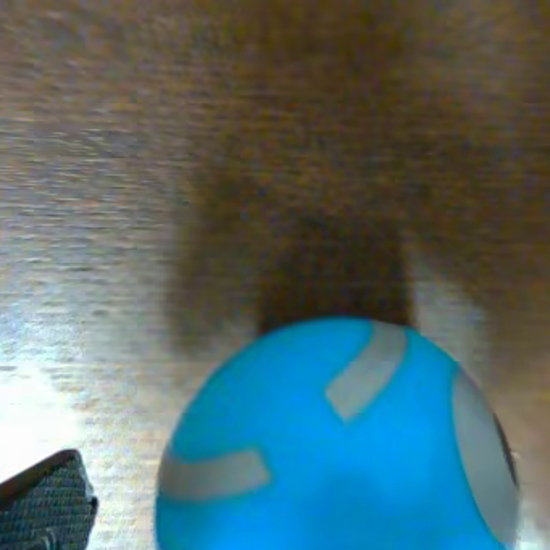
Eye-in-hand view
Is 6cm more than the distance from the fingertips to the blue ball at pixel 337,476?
Yes
